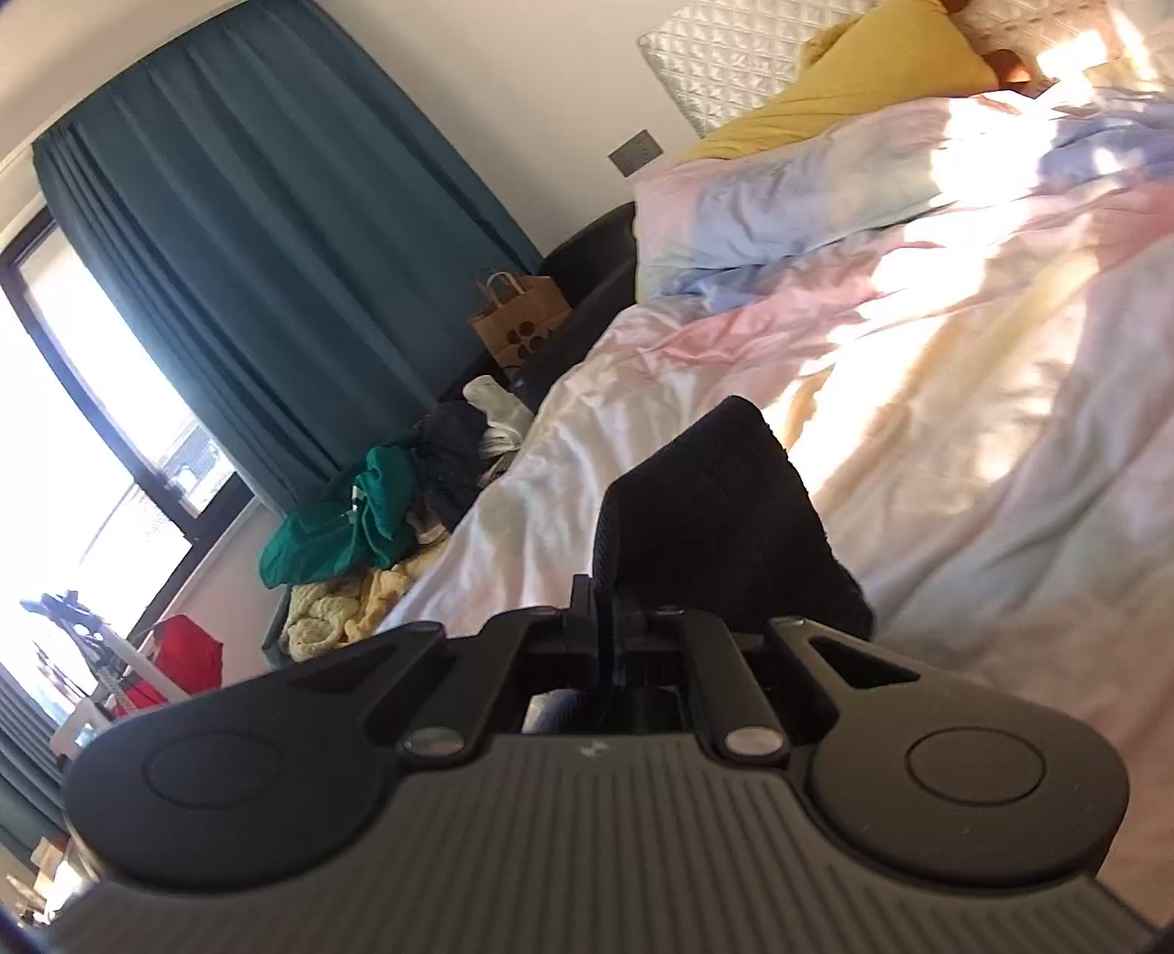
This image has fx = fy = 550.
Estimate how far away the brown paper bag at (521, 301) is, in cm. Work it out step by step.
Real span ≈ 27.1 cm
Edge pixels: (483, 341), (546, 276)
Apparent span = √((546 - 483)² + (341 - 276)²) = 91 px
Depth = focal length · real span / apparent span = 550 · 27.1 / 91 = 163.8 cm
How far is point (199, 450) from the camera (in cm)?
142.8
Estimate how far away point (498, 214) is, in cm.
180.7
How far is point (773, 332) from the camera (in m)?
0.560
